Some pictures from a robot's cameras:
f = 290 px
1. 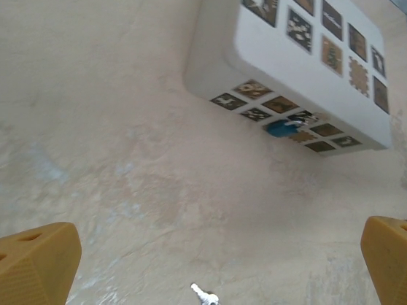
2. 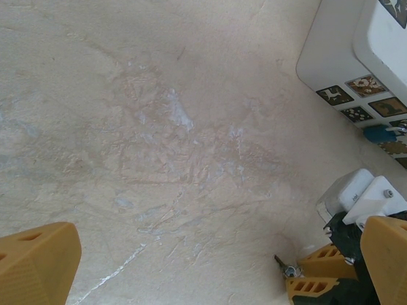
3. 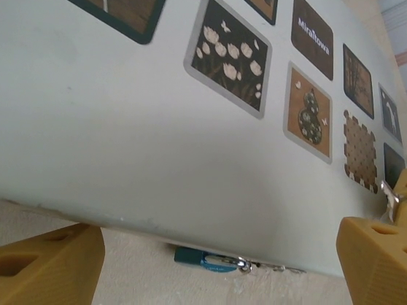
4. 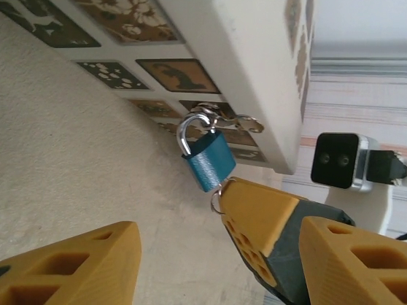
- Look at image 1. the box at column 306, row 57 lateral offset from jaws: Right 8.2 cm
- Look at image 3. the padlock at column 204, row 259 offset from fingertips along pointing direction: 3.7 cm
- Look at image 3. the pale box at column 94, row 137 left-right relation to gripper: Left
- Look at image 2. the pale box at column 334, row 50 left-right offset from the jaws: Right 10.4 cm
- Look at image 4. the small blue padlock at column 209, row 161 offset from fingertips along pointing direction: 5.5 cm
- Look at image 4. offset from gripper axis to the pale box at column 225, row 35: Right 0.2 cm; up 5.9 cm
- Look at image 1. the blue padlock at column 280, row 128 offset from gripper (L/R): Right 6.9 cm
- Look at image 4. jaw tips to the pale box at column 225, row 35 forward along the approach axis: 2.2 cm
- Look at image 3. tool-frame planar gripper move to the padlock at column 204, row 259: Left 0.7 cm; down 5.9 cm
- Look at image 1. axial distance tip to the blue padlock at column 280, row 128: 21.0 cm
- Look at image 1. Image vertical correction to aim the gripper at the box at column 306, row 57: Up
